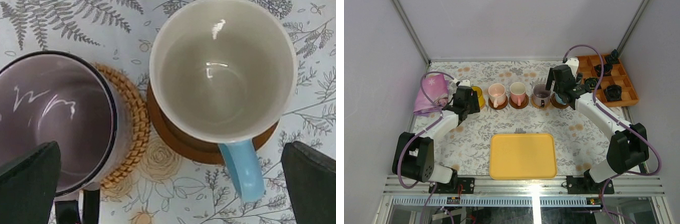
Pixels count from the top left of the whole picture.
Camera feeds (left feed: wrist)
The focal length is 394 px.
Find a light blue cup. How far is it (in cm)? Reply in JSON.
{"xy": [221, 70], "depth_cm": 32.2}
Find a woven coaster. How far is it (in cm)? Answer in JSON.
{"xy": [137, 129], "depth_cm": 32.1}
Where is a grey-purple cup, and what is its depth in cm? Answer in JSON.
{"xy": [49, 114], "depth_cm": 31.7}
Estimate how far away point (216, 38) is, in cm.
26.3
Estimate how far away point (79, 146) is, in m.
0.318
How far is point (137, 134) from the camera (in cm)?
32.1
